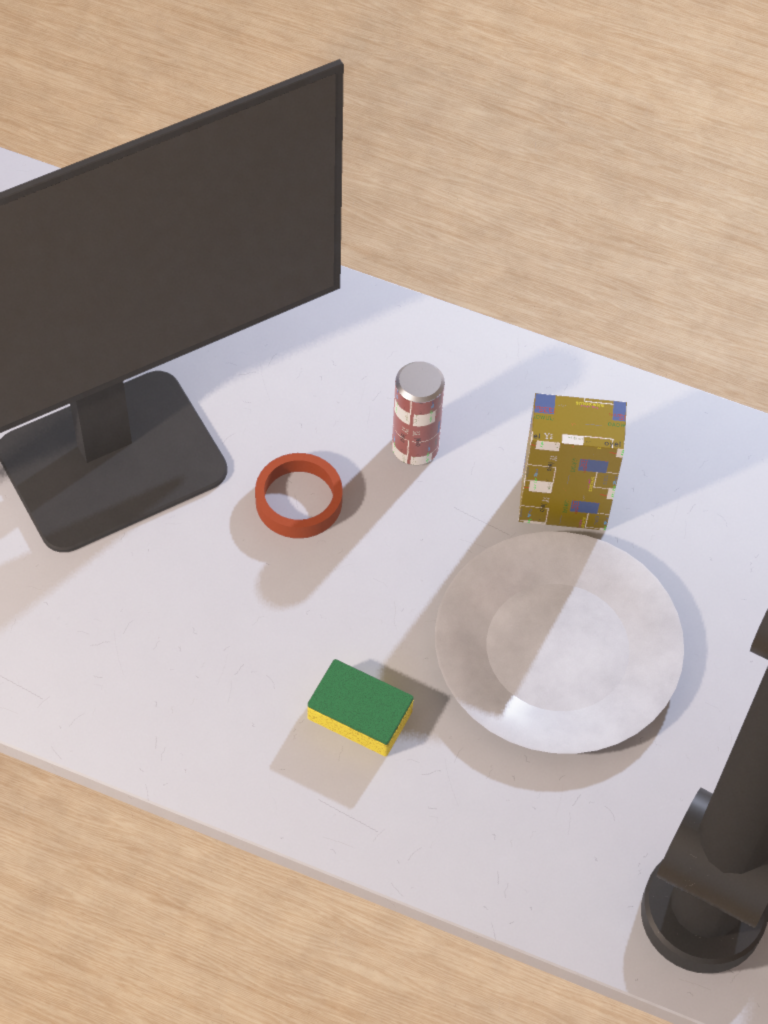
Seen from the camera, the can seen at (417, 412) lies at a depth of 2.3 m.
The distance between the camera and the monitor seen at (155, 295) comes out to 2.1 m.
Along the camera's viewing axis, pixel (172, 530) is 2.3 m out.
The photo places the plate seen at (559, 642) at a depth of 2.2 m.
The camera sees pixel (350, 140) at a depth of 3.7 m.
The straight-line distance between the can seen at (417, 412) and the monitor seen at (155, 295) is 0.3 m.
Ranking pixel (629, 1019) and pixel (600, 466) by depth, the farther comes out as pixel (629, 1019).
